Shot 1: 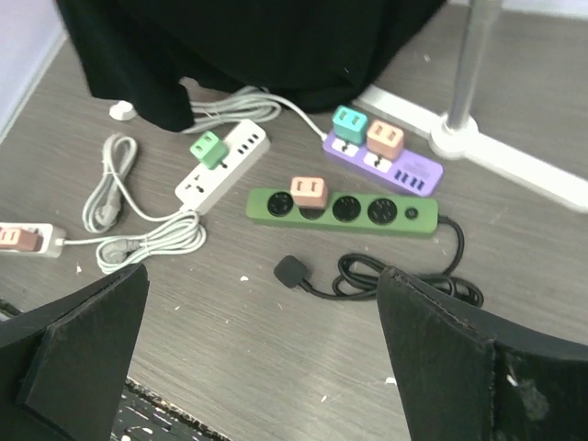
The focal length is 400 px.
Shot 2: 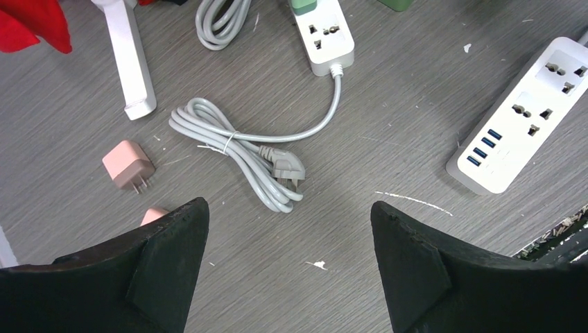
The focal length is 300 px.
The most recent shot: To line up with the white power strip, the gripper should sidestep right.
